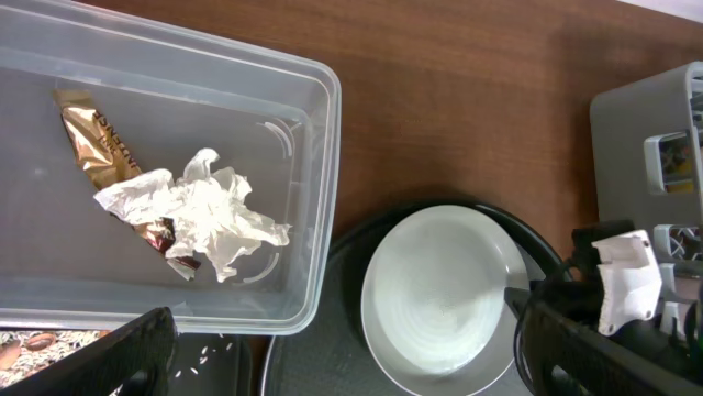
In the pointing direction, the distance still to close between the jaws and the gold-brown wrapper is 19.4 cm.
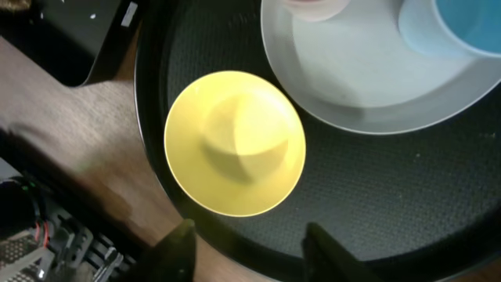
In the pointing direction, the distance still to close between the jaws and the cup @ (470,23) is 13.2 cm.
